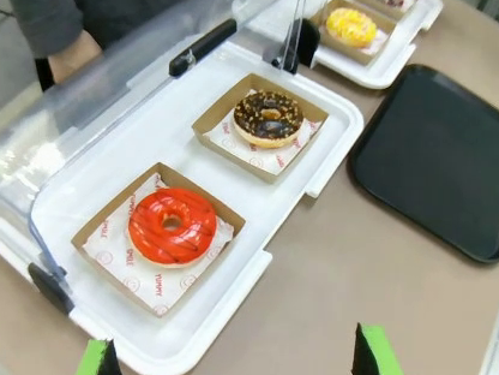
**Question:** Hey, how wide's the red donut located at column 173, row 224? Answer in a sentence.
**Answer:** The span of the red donut located at column 173, row 224 from edge to edge is 8.9 centimetres.

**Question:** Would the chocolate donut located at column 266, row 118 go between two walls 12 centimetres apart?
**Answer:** yep

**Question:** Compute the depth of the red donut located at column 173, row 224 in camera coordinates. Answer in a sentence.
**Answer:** Along the camera's viewing axis, the red donut located at column 173, row 224 is 46.7 centimetres out.

